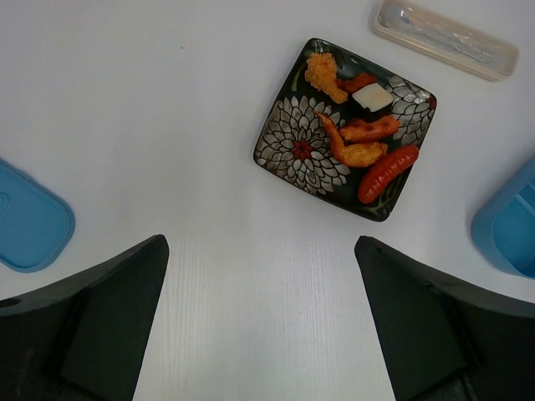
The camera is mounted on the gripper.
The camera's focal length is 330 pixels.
Prompt: Which way should the blue lid located at (36, 219) slide to reach the nearer side edge of the photo, left or right?
Options: right | left
Response: left

Prompt: If you push the blue lid located at (36, 219) toward the centre of the photo, on which side of it are you, left or right?
Options: right | left
Response: left

